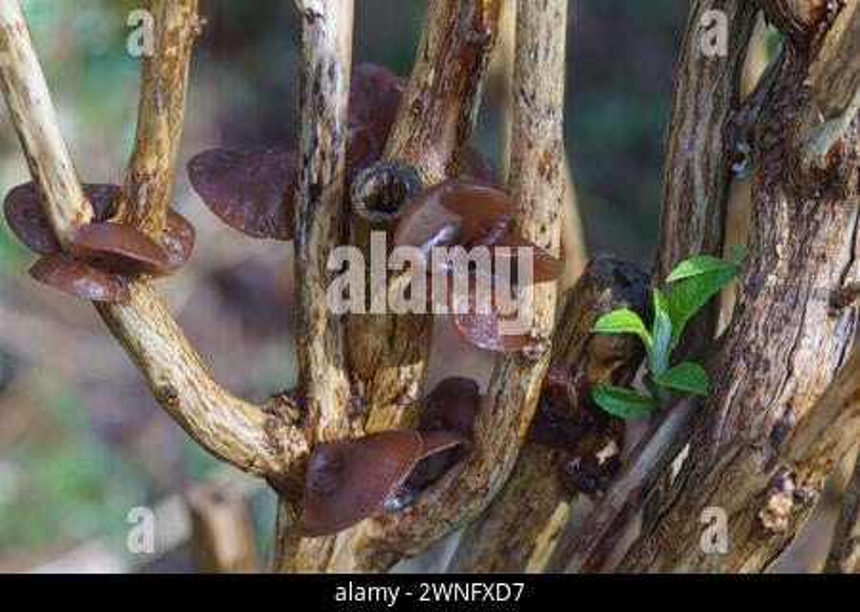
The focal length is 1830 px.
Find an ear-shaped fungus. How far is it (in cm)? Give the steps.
Pixel: (371, 477)
Edges: (302, 507), (463, 437)
Apparent size = √((463 − 302)² + (507 − 437)²) = 176 px
True size ≈ 5.0 cm
Distance from the camera = focal length × true size ÷ apparent size = 1830 × 5.0 ÷ 176 = 52.0 cm
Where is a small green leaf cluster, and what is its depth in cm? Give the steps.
Pixel: (666, 337)
Edges: (620, 415), (736, 247)
Apparent size = √((736 − 620)² + (415 − 247)²) = 204 px
True size ≈ 5.8 cm
Distance from the camera = focal length × true size ÷ apparent size = 1830 × 5.8 ÷ 204 = 52.0 cm
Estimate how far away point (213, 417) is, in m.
0.531
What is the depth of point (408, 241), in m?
0.489
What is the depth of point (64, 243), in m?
0.509
